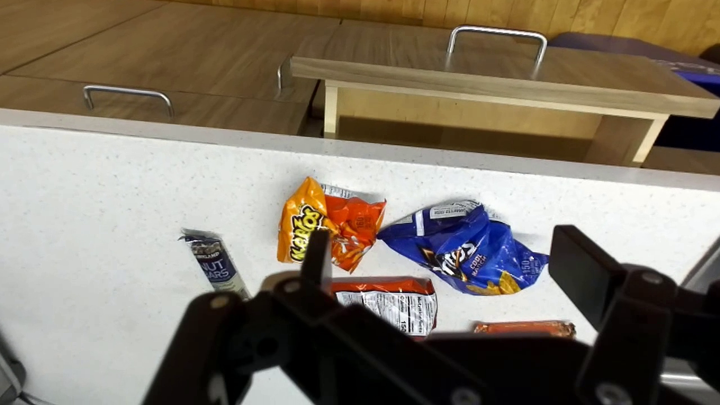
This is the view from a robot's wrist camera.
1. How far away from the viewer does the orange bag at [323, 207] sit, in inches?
15.3 in
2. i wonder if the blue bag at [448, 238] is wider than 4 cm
yes
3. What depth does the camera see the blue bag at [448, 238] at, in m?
0.402 m
